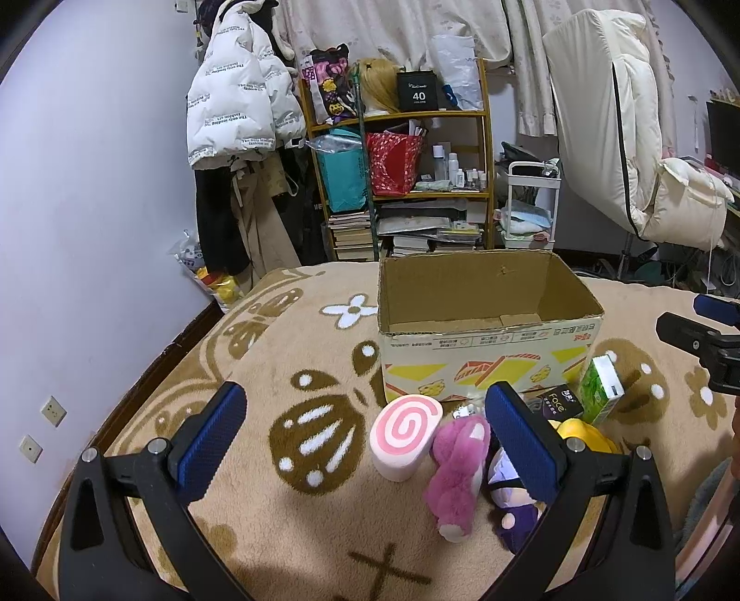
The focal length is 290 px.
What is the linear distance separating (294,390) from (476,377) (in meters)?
0.215

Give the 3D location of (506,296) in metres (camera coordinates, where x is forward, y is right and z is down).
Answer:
(0.375, 0.201, -0.008)

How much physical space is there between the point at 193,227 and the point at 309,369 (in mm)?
1102

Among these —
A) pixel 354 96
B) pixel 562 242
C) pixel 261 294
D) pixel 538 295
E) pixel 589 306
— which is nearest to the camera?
pixel 589 306

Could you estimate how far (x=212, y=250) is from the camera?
3.308 ft

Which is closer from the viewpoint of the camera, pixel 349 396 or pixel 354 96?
pixel 349 396

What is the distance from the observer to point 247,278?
3.796ft

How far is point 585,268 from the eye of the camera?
3.856 feet

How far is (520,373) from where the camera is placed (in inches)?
10.49

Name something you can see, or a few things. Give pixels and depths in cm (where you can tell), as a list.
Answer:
- cluttered shelf (416, 175): 106.4 cm
- wall (93, 230)
- purple-dressed doll (508, 498): 16.8 cm
- green tissue pack (601, 389): 19.8 cm
- pink swirl-roll plush (404, 435): 22.8 cm
- purple-pink plush (455, 471): 19.1 cm

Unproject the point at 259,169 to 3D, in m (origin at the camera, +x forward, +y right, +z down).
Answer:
(0.995, -0.424, -0.528)

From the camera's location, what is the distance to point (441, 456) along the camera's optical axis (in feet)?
0.711

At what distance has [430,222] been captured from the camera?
1.131 meters

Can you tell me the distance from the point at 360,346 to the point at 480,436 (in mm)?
219

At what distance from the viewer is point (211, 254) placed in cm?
101.6

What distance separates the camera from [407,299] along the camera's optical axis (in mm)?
388

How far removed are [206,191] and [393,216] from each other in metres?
0.776
